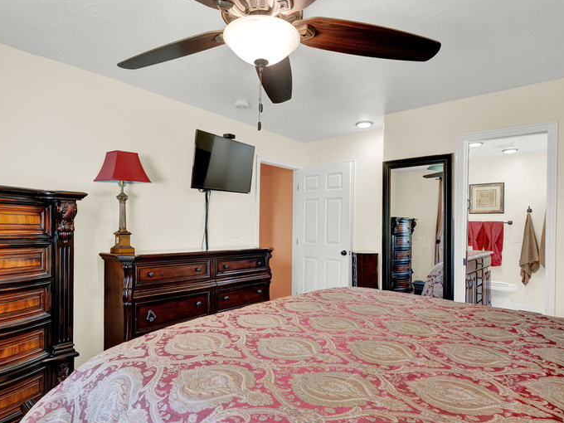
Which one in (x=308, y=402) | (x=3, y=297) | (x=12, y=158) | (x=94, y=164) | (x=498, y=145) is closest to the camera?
(x=308, y=402)

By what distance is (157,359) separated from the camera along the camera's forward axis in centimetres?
94

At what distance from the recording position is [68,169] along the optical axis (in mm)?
2645

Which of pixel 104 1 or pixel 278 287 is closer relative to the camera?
pixel 104 1

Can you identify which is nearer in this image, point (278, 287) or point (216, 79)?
point (216, 79)

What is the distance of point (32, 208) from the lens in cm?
204

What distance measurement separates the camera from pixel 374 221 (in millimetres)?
4296

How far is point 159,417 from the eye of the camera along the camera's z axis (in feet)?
2.41

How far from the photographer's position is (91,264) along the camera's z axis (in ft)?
8.90

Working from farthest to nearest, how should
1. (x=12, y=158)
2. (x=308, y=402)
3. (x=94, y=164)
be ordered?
1. (x=94, y=164)
2. (x=12, y=158)
3. (x=308, y=402)

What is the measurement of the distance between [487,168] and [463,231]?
103 inches

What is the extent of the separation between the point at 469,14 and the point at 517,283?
4343 millimetres

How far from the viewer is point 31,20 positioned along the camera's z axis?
2091 millimetres

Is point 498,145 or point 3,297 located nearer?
point 3,297

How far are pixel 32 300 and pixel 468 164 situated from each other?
3757 millimetres

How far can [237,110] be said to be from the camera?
12.1 ft

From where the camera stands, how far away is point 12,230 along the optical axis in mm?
1927

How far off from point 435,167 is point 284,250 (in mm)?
2574

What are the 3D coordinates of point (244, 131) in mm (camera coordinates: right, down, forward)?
(-472, -955, 4180)

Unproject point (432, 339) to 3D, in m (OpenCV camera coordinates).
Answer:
(0.52, 0.45, 1.17)

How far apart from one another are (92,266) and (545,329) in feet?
9.65

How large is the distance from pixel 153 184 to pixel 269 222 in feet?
8.76

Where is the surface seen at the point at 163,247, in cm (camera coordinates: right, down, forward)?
(-117, 36, 328)
